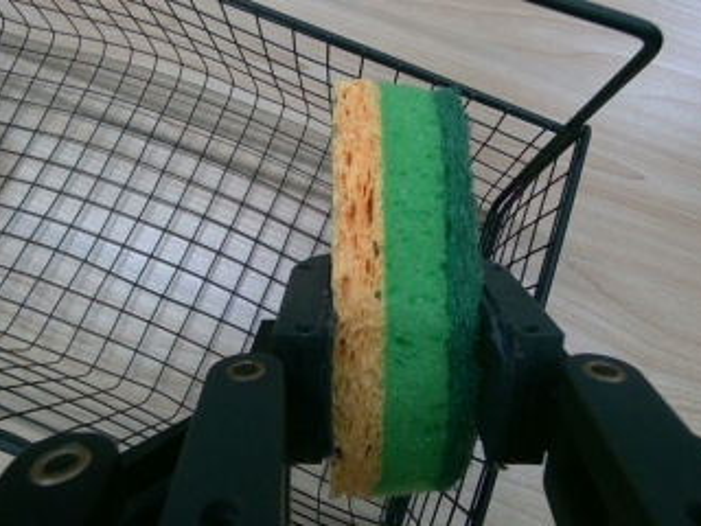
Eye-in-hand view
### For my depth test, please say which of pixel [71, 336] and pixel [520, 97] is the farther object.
Of pixel [71, 336] and pixel [520, 97], the more distant from the viewpoint is pixel [520, 97].

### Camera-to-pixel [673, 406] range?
From the lens, pixel [673, 406] is about 20.2 cm away.

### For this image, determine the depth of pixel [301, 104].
In this image, the depth of pixel [301, 104] is roughly 23.2 cm.

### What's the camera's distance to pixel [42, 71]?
Pixel [42, 71] sits 23.1 cm from the camera.

